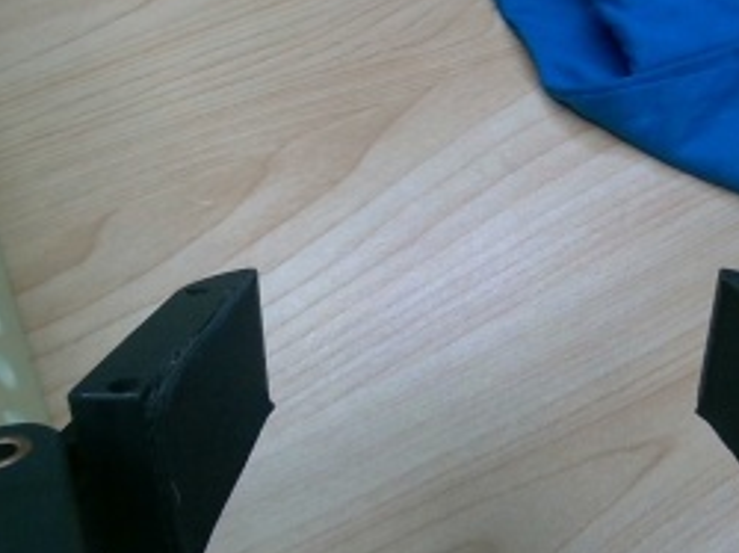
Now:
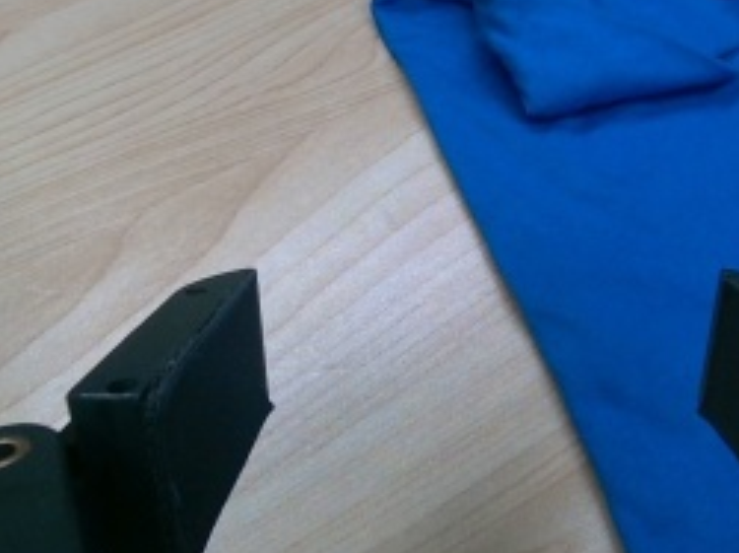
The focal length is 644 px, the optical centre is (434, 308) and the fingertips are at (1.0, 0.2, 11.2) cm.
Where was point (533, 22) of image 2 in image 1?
out of view
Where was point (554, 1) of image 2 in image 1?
out of view
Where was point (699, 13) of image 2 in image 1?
out of view
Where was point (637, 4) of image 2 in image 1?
out of view
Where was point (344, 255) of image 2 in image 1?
[464, 190]
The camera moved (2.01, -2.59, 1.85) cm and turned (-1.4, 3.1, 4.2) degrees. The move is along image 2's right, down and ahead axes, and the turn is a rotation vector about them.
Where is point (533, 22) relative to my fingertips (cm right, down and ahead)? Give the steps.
Match in image 1: out of view, so can't triangulate
Depth by eye: about 19.1 cm
Right of the camera = (x - centre x) * depth / focal length = (533 - 434) * 19.1 / 644 = 2.9 cm
Down from the camera = (y - centre y) * depth / focal length = (22 - 308) * 19.1 / 644 = -8.5 cm
Offset = (right, down, depth) - fingertips = (2.9, -8.5, 19.1) - (1.0, 0.2, 11.2) = (1.9, -8.7, 7.9) cm
If I closed now, would that point be between the fingertips? no
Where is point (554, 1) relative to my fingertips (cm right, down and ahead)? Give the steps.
Match in image 1: out of view, so can't triangulate
Depth by eye: about 19.5 cm
Right of the camera = (x - centre x) * depth / focal length = (554 - 434) * 19.5 / 644 = 3.6 cm
Down from the camera = (y - centre y) * depth / focal length = (1 - 308) * 19.5 / 644 = -9.3 cm
Offset = (right, down, depth) - fingertips = (3.6, -9.3, 19.5) - (1.0, 0.2, 11.2) = (2.6, -9.5, 8.3) cm
If I closed now, would that point be between the fingertips? no
